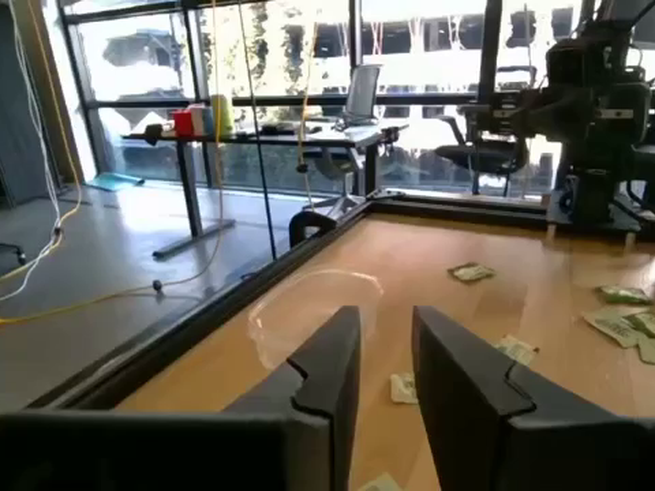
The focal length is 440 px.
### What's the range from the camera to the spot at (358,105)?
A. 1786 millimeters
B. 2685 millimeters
B

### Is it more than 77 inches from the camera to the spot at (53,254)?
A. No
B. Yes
B

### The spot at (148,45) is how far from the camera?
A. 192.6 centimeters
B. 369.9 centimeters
B

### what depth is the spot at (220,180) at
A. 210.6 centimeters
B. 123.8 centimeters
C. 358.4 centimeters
C

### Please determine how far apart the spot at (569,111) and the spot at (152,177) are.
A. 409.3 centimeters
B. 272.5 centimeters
A

